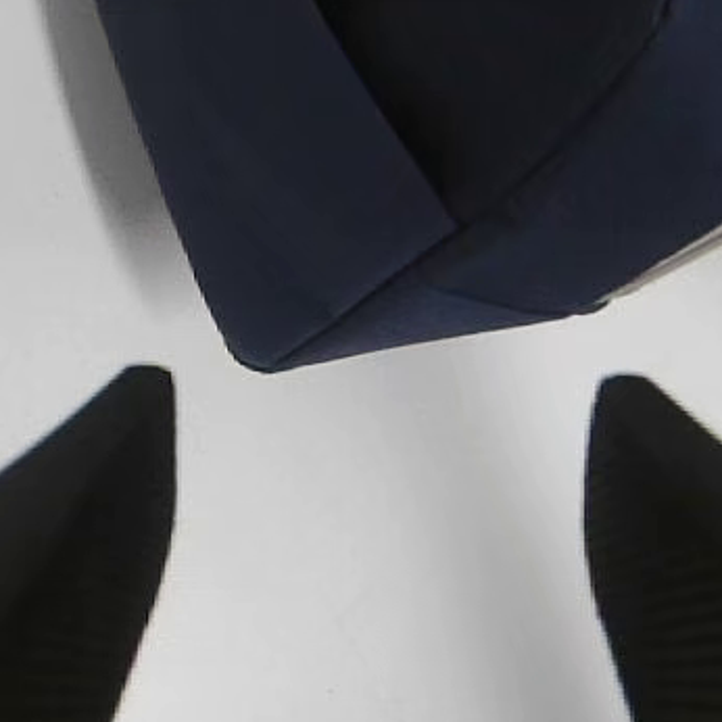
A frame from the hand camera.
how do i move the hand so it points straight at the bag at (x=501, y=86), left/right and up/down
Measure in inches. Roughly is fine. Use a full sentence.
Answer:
Aligning the claw with the bag at (x=501, y=86) in the end effector's frame takes 1 inch to the right and 1 inch up.
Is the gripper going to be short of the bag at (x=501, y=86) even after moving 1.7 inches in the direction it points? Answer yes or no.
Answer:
Yes
